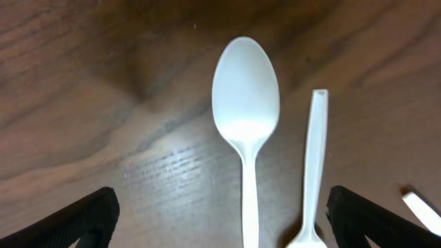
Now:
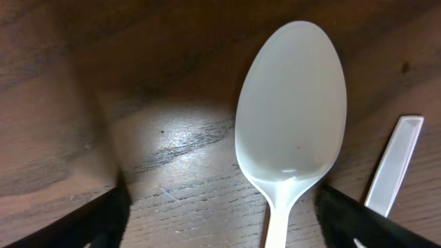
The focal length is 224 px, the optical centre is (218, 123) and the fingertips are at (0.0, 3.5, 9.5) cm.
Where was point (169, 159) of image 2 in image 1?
[172, 129]
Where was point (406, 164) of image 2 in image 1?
[325, 123]
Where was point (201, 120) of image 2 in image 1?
[191, 101]
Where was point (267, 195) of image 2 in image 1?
[237, 149]
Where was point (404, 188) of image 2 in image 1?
[329, 142]
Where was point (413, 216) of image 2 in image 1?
[342, 163]
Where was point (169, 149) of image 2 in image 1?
[171, 122]
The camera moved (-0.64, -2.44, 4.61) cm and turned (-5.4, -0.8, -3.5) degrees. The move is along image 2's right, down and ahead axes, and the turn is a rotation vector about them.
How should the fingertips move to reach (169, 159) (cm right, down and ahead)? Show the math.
In image 1: (172, 129)
Lens distortion: small
Without the rotation = (172, 129) rotated by (5.4, 0.8, 3.5) degrees = (176, 105)
Parallax in y = 105 − 159 = -54 px
Pixels from centre = 105 − 123 = -18 px
Depth = (focal length × move down − pixels from centre × move ahead) / parallax = (224 × (-2.44) − (-18) × 4.61) / (-54) = (-546.56 − (-82.98)) / (-54) = -463.58 / (-54) = 8.6 cm
Right of the camera = (x − centre x) × depth / focal length = (169 − 218) × 8.6 / 224 = -1.9 cm
Down from the camera = (y − centre y) × depth / focal length = (159 − 123) × 8.6 / 224 = 1.4 cm
Offset = (right, down, depth) − fingertips = (-1.9, 1.4, 8.6) − (0.0, 3.5, 9.5) = (-1.9, -2.1, -0.9) cm
Is that point where the fingertips would close? no
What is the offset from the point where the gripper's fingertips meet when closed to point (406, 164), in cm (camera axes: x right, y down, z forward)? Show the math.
In image 1: (325, 123)
Lens distortion: small
Without the rotation = (325, 123) rotated by (5.4, 0.8, 3.5) degrees = (330, 108)
Parallax in x = 330 − 406 = -76 px
Pixels from centre = 330 − 218 = 112 px
Depth = (focal length × move right − pixels from centre × move ahead) / parallax = (224 × (-0.64) − 112 × 4.61) / (-76) = (-143.36 − 516.32) / (-76) = -659.68 / (-76) = 8.7 cm
Right of the camera = (x − centre x) × depth / focal length = (406 − 218) × 8.7 / 224 = 7.3 cm
Down from the camera = (y − centre y) × depth / focal length = (164 − 123) × 8.7 / 224 = 1.6 cm
Offset = (right, down, depth) − fingertips = (7.3, 1.6, 8.7) − (0.0, 3.5, 9.5) = (7.3, -1.9, -0.8) cm
Is that point where the fingertips would close? no
